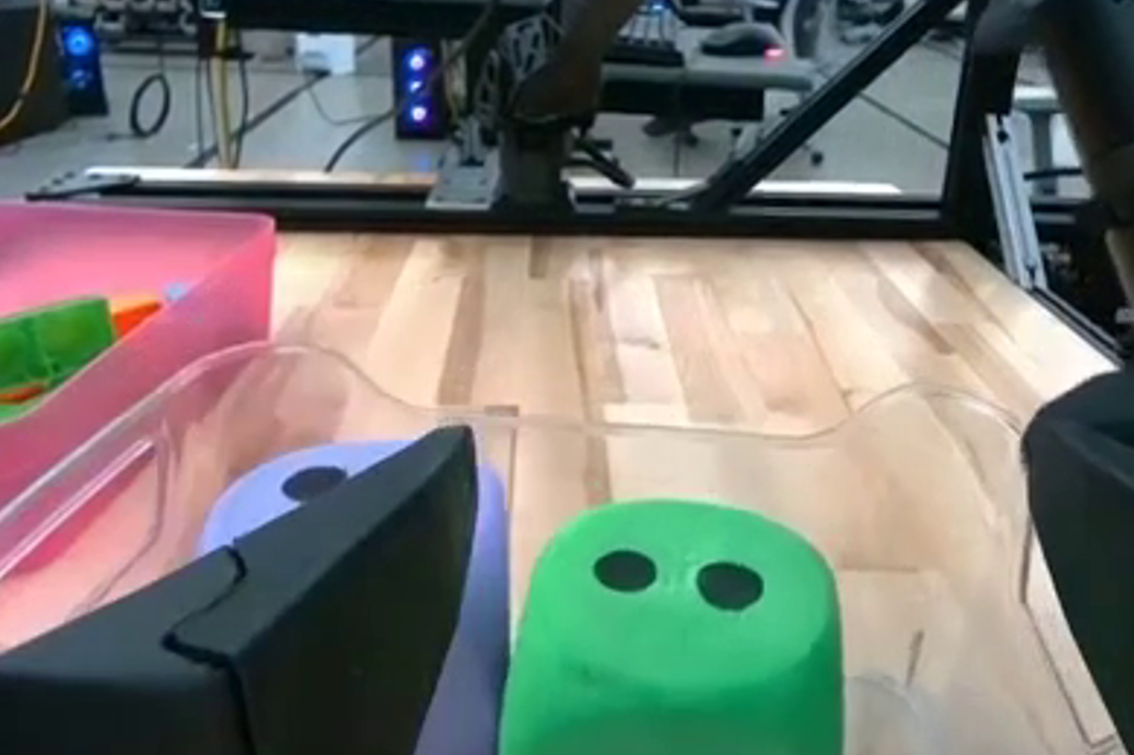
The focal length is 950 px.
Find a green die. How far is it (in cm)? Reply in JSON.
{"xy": [674, 657], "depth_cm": 21.3}
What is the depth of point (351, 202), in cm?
77.1
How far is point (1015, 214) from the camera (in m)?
0.76
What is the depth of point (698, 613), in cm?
22.5
